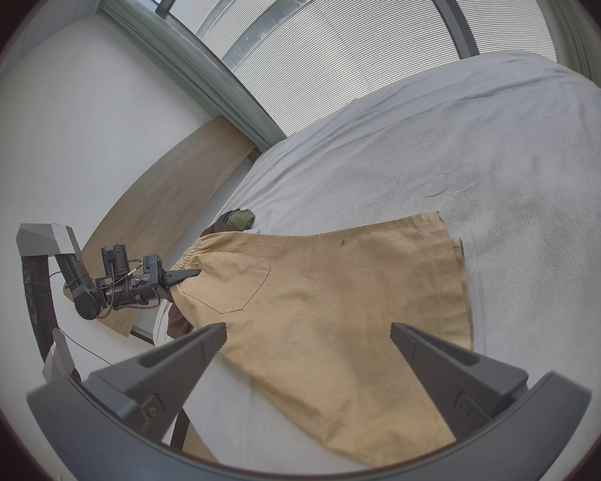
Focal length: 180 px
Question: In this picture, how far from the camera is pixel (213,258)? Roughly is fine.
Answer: 33 centimetres

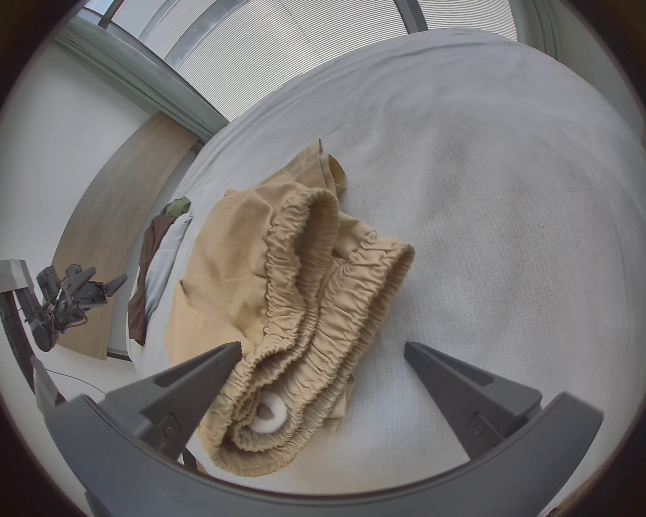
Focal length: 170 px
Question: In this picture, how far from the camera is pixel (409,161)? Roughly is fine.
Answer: 13 centimetres

